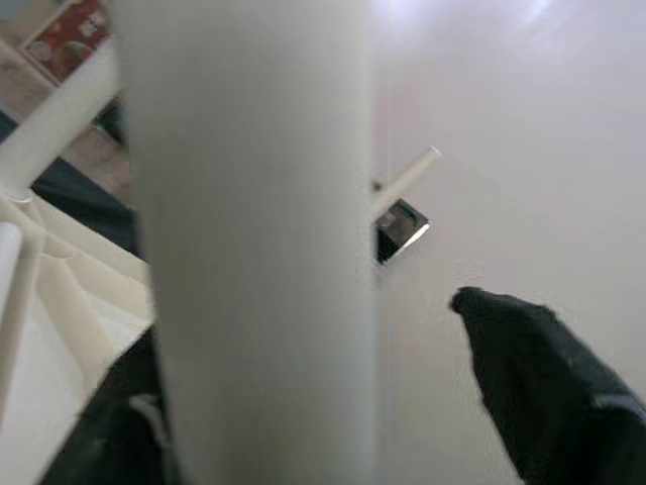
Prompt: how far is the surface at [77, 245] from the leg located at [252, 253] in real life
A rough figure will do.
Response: ~0.41 metres

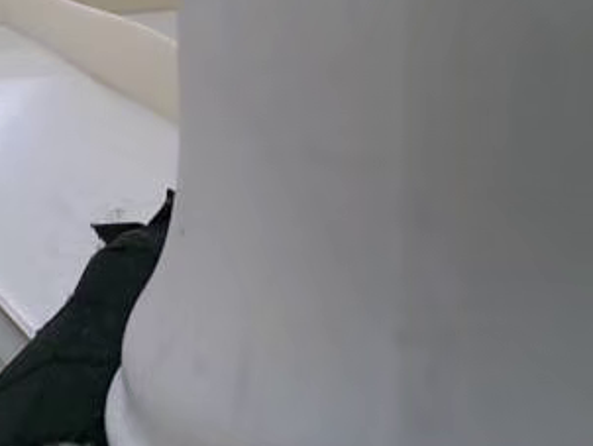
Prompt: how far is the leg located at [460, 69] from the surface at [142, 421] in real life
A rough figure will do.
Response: ~0.03 metres

